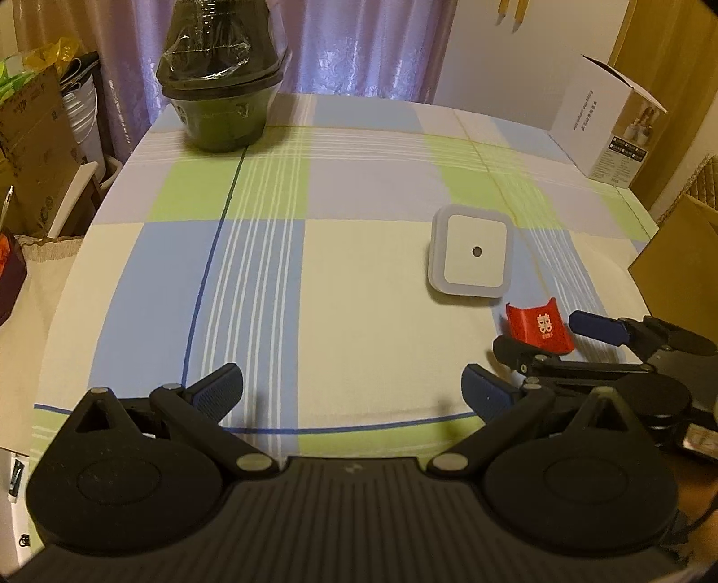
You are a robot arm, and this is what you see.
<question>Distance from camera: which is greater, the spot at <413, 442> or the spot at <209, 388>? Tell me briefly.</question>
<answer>My answer is the spot at <413, 442>.</answer>
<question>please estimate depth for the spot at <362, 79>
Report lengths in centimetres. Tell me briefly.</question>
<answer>About 117 cm from the camera.</answer>
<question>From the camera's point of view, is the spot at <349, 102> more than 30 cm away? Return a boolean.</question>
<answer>true</answer>
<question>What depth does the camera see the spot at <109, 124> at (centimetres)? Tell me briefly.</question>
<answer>It's roughly 102 cm from the lens.</answer>
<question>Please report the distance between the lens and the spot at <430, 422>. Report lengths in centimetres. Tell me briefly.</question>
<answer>19 cm or so.</answer>
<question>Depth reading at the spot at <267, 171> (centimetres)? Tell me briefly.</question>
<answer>Looks like 31 cm.</answer>
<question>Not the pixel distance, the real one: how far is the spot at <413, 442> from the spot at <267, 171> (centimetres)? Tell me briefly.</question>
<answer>About 27 cm.</answer>
